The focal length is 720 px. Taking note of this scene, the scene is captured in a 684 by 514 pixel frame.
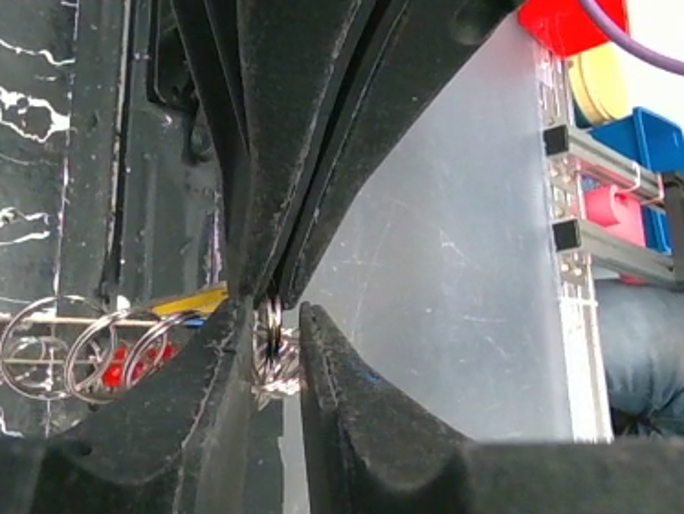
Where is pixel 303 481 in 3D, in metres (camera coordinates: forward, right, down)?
(0.457, -0.025, 0.141)

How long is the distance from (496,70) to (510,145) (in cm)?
8.1

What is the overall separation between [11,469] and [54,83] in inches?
15.21

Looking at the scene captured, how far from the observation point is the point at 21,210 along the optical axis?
351mm

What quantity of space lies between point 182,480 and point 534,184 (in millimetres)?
745

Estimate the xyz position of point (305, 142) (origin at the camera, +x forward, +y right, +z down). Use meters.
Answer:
(0.116, -0.006, -0.019)

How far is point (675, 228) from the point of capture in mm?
970

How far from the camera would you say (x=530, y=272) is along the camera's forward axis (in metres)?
0.73

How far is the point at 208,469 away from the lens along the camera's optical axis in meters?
0.07

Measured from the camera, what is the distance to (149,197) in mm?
413

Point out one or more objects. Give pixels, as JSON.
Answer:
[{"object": "keys", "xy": [120, 358]}]

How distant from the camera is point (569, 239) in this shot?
0.77 m

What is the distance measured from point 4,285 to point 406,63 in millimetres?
293

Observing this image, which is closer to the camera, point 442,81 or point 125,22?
point 442,81

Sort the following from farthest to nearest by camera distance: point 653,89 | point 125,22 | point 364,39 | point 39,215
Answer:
point 653,89 > point 125,22 > point 39,215 > point 364,39

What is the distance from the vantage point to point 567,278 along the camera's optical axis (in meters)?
0.79

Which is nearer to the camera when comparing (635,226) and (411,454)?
(411,454)

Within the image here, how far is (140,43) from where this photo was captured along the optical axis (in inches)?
16.81
